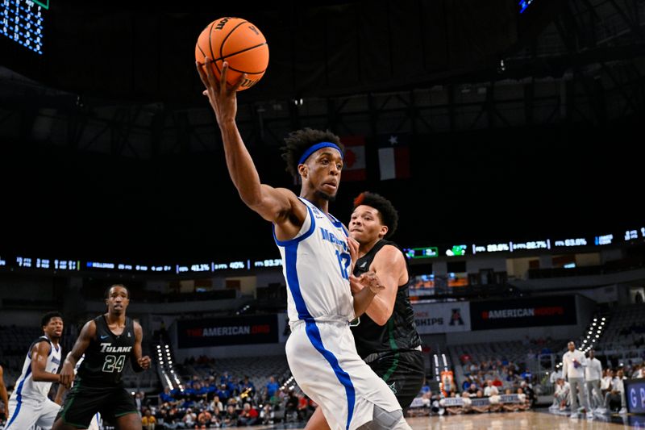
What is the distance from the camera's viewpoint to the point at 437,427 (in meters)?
15.1

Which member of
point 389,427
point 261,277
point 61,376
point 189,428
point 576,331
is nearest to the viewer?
point 389,427

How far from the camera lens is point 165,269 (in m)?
39.7

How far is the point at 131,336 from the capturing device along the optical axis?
709cm

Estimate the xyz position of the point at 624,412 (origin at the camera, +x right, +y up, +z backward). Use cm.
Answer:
(698, -457, -1638)

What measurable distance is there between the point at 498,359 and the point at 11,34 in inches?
990

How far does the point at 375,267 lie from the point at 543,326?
31187 millimetres

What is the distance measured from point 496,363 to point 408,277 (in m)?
25.6

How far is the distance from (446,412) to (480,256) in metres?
18.0

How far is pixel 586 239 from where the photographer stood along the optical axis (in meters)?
37.4

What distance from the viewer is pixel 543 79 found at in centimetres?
3662

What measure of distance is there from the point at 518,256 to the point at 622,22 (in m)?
14.0

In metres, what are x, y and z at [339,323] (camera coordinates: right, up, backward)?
(0.09, -0.57, -3.68)

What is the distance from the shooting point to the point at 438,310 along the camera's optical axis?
34.0m

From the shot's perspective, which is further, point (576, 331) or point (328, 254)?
point (576, 331)

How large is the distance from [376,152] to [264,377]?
13.4m

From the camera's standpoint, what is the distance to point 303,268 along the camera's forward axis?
3.62 meters

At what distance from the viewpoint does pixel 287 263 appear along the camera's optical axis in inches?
144

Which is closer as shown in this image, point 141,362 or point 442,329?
point 141,362

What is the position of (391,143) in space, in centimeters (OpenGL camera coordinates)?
(349, 364, -3591)

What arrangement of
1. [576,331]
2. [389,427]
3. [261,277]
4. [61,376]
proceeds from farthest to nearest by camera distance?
[261,277], [576,331], [61,376], [389,427]

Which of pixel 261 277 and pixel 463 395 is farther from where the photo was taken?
pixel 261 277

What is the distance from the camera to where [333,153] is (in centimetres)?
397
